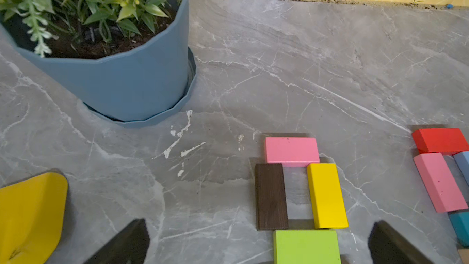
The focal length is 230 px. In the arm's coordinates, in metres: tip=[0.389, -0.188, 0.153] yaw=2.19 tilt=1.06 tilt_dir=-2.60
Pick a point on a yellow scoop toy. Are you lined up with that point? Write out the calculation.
Yellow scoop toy: at (14, 238)
Going straight down, the gripper lands at: (233, 250)
Gap right in the image ≈ -0.174 m
Gap up in the image ≈ 0.005 m
Image right, in the arm's axes = (cos(yaw), sin(yaw)) = (cos(2.19), sin(2.19)) = (-0.580, 0.814)
Image up, in the arm's axes = (-sin(yaw), cos(yaw)) = (-0.814, -0.580)
Move = gap right × image right + gap up × image up = -0.174 × (-0.580, 0.814) + 0.005 × (-0.814, -0.580) = (0.097, -0.145) m
New position = tip + move = (0.389, -0.188) + (0.097, -0.145) = (0.486, -0.333) m
Distance to move = √(0.097² + (-0.145)²) = 0.174 m
Lined up (within 0.02 m)? 0.174 ≥ 0.02, so no
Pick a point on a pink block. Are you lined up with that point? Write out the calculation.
Pink block: at (292, 149)
Going straight down, the gripper lands at: (233, 250)
Gap right in the image ≈ 0.061 m
Gap up in the image ≈ 0.091 m
Image right, in the arm's axes = (cos(yaw), sin(yaw)) = (cos(2.19), sin(2.19)) = (-0.580, 0.814)
Image up, in the arm's axes = (-sin(yaw), cos(yaw)) = (-0.814, -0.580)
Move = gap right × image right + gap up × image up = 0.061 × (-0.580, 0.814) + 0.091 × (-0.814, -0.580) = (-0.109, -0.003) m
New position = tip + move = (0.389, -0.188) + (-0.109, -0.003) = (0.280, -0.191) m
Distance to move = √((-0.109)² + (-0.003)²) = 0.109 m
Lined up (within 0.02 m)? 0.109 ≥ 0.02, so no
